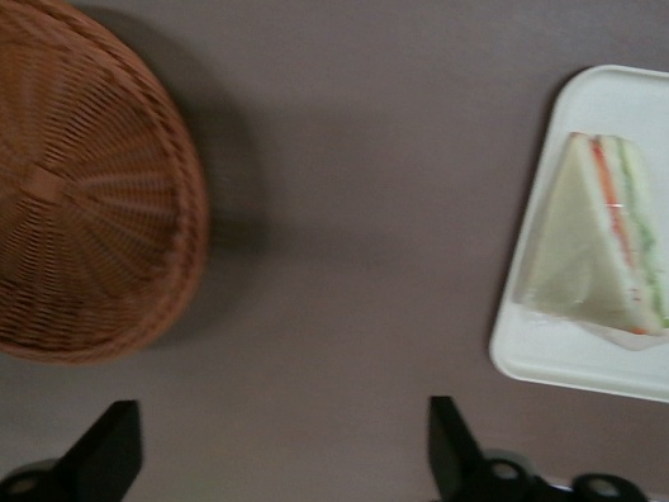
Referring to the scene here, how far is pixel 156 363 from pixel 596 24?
467 mm

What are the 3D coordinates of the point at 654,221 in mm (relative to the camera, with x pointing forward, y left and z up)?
(377, -252, 23)

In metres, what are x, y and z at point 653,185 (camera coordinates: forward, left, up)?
(0.368, -0.245, 0.050)

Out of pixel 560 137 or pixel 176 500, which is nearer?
pixel 560 137

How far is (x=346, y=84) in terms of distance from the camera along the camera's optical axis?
36.7 cm

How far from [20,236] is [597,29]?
1.586ft

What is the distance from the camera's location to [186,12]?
360 mm

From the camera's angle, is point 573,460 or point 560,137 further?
point 573,460

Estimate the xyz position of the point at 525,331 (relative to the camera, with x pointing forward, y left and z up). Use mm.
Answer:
(422, -165, -70)

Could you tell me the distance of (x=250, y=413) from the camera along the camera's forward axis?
490 millimetres

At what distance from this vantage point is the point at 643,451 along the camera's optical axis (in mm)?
457

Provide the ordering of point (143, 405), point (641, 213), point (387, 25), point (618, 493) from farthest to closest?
1. point (143, 405)
2. point (641, 213)
3. point (387, 25)
4. point (618, 493)

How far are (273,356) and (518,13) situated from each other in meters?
0.35

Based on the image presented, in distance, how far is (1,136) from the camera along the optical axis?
39.6 cm

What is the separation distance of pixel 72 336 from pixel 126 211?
0.392 ft

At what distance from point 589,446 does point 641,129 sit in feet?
0.97

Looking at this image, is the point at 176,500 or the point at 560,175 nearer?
the point at 560,175

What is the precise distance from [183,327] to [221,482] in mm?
188

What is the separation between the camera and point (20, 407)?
1.706 ft

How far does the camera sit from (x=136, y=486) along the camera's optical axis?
0.55 meters

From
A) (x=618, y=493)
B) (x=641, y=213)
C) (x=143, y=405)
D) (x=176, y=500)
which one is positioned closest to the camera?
(x=618, y=493)

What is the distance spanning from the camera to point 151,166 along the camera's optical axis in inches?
15.38

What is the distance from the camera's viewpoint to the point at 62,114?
1.249ft
